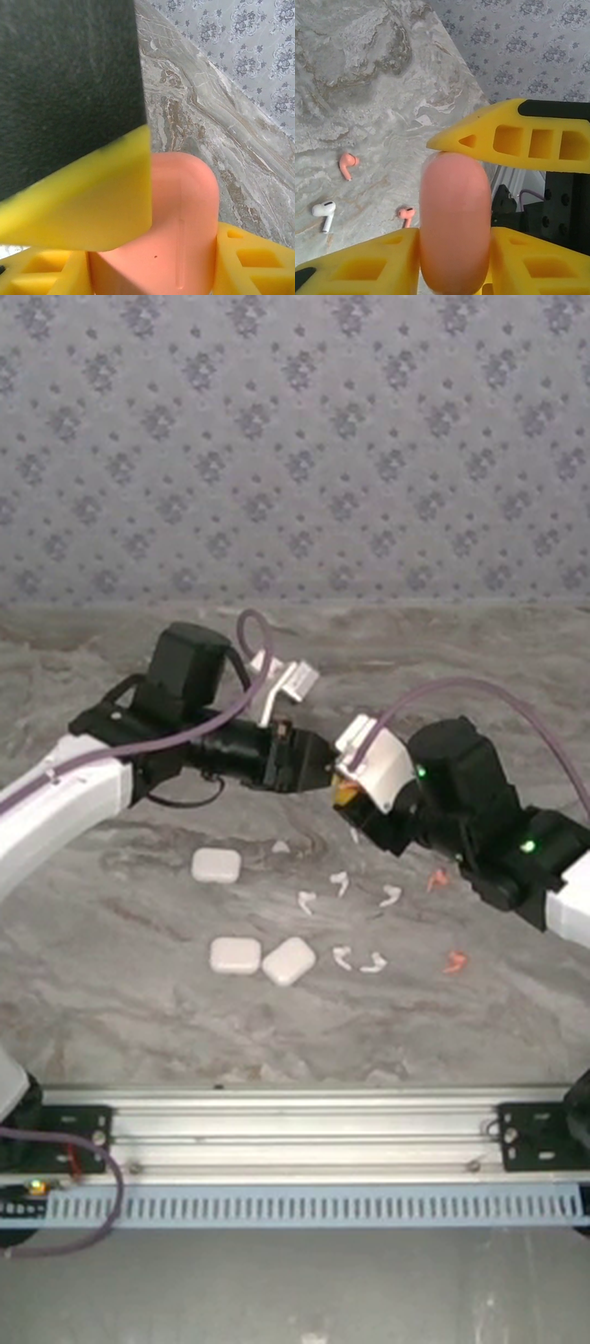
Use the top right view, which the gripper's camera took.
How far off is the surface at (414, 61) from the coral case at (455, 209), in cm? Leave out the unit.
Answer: 44
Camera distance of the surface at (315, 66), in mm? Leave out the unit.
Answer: 322
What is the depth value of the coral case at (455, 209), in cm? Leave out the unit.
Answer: 7
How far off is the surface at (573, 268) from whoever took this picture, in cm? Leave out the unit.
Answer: 6
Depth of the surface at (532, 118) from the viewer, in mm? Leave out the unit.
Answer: 89
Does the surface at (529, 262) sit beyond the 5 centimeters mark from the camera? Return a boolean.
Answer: true
